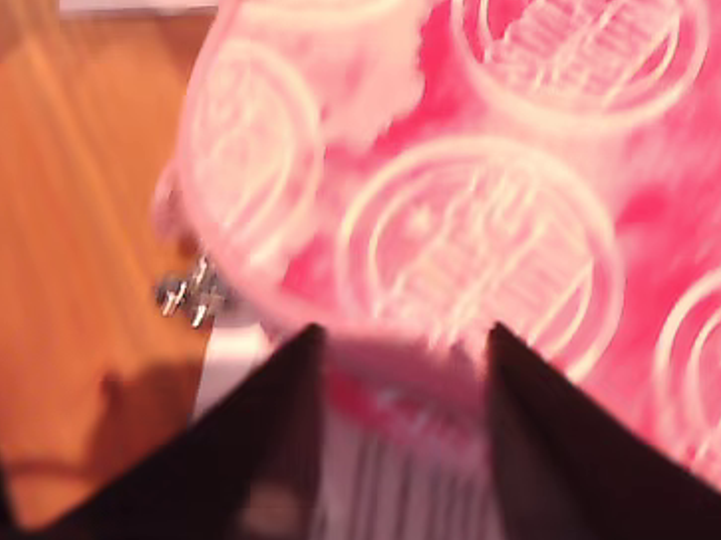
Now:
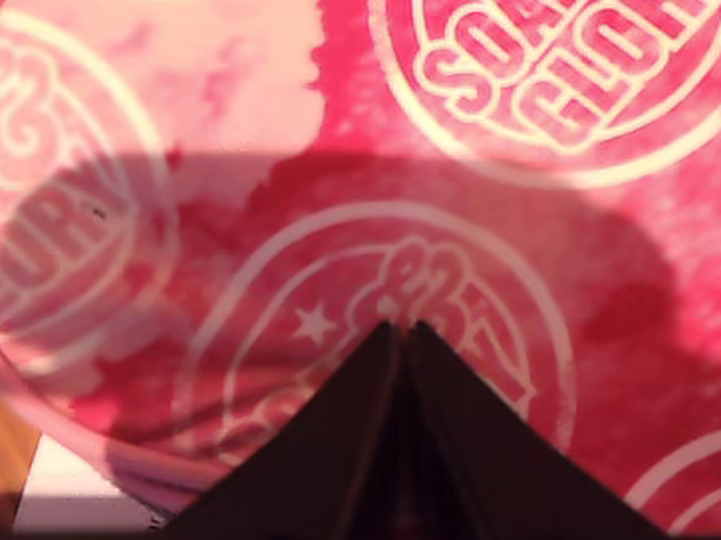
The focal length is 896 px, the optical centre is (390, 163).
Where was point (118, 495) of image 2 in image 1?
hidden
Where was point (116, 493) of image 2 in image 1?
hidden
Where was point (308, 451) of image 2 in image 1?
on the gripper
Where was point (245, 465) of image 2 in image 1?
on the gripper
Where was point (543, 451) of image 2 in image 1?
on the gripper
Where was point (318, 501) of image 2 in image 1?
on the gripper
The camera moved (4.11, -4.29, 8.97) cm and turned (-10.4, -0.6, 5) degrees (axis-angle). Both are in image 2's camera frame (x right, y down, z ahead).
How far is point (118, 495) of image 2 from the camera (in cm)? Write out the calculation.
Match in image 1: hidden, so can't triangulate
Depth by eye ~ 17.2 cm
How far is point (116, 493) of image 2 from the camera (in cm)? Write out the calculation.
Match in image 1: hidden, so can't triangulate
Depth by eye ~ 17.2 cm
